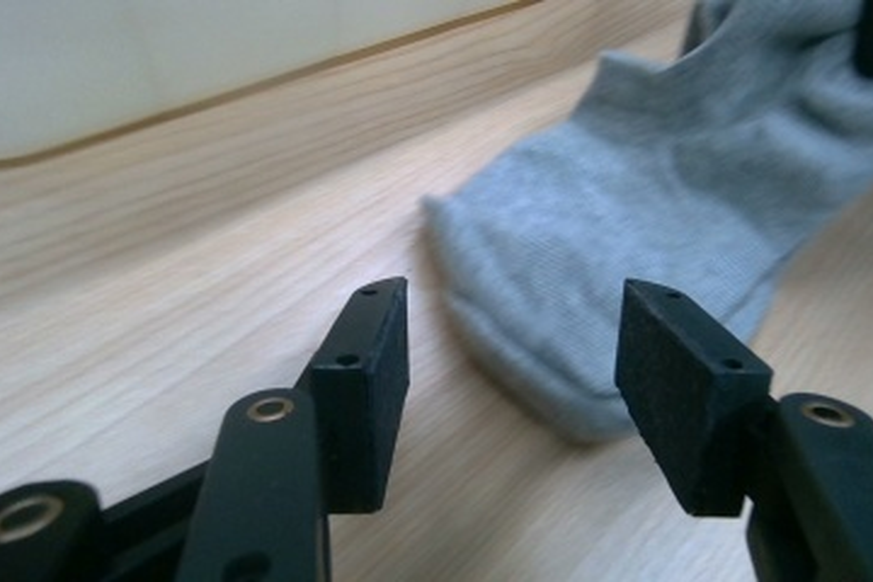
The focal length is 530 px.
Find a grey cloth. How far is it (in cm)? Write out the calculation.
Position in the image: (714, 151)
Opposite edges: (595, 86), (767, 298)
Apparent span = √((767 − 595)² + (298 − 86)²) = 273 px
Real span ≈ 8.4 cm
Depth = focal length × real span / apparent span = 530 × 8.4 / 273 = 16.3 cm
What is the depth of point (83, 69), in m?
0.123
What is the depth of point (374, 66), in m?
0.183
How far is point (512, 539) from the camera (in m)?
0.107
